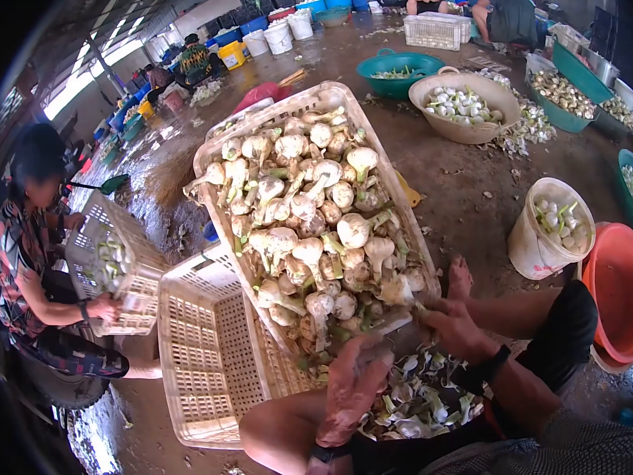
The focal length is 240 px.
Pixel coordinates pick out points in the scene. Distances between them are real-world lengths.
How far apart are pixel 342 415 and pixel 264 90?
4.532 feet

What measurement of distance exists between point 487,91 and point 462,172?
2.015 feet

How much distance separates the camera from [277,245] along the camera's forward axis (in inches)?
15.76

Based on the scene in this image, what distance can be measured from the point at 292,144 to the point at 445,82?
1172mm

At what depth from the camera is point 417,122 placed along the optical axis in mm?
1075

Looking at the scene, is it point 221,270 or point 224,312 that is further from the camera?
point 224,312

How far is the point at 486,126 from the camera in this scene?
0.713m

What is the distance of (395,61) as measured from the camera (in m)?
1.336

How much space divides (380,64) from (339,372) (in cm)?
176.8

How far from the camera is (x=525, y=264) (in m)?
0.566

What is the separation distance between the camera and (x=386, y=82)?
118.6cm

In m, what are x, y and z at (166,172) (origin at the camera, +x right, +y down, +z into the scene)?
(-1.114, -0.478, 1.484)

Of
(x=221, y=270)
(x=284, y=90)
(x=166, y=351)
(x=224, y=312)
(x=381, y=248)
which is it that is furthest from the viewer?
(x=284, y=90)

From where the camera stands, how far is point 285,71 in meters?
2.170

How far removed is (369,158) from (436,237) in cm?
49.5

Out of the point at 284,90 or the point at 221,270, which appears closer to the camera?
the point at 221,270

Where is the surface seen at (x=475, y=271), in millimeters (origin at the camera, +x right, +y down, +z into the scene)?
(524, 110, 673)

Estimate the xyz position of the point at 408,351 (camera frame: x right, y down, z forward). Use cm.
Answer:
(26.8, 34.3, 63.3)

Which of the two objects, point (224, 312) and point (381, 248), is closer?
point (381, 248)

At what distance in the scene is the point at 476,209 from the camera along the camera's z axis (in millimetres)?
765

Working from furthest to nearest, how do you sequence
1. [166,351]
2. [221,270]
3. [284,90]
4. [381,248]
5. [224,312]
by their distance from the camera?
[284,90] → [224,312] → [221,270] → [166,351] → [381,248]

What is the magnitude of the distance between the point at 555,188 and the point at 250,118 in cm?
88.2

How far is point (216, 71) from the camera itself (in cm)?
295.0
